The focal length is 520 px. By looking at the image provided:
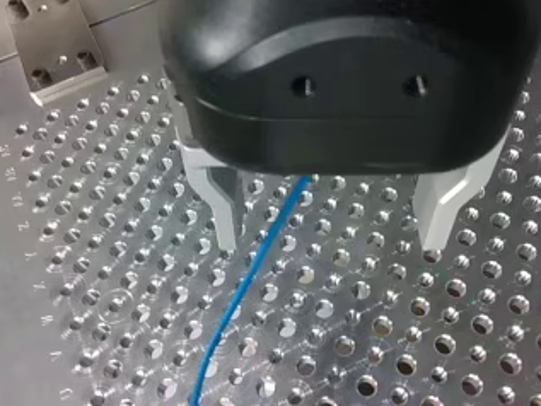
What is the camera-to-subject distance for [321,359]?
233mm

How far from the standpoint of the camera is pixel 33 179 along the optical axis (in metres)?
0.311

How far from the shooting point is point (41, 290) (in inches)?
10.60

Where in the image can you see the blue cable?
(250, 278)

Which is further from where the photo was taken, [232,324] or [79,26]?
[79,26]

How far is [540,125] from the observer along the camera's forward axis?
28.9cm

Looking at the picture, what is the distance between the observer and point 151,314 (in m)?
0.255

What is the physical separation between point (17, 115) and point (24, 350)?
0.513 ft

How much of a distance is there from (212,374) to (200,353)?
0.011 m

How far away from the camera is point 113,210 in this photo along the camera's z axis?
0.290 m

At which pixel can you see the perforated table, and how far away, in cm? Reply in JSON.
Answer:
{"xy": [521, 338], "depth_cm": 22.7}

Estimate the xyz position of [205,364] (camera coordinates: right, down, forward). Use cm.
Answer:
(-2.9, 7.3, 23.5)

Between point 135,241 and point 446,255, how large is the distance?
0.525ft

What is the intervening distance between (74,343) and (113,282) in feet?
0.112

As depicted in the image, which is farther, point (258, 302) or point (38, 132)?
point (38, 132)

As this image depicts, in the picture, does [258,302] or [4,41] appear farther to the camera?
[4,41]

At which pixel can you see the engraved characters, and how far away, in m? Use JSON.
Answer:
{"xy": [34, 255], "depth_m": 0.281}

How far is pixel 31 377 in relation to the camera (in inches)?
9.68

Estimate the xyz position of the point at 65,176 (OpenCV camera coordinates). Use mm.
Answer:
(-118, -15, 306)

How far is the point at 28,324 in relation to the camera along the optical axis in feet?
0.853
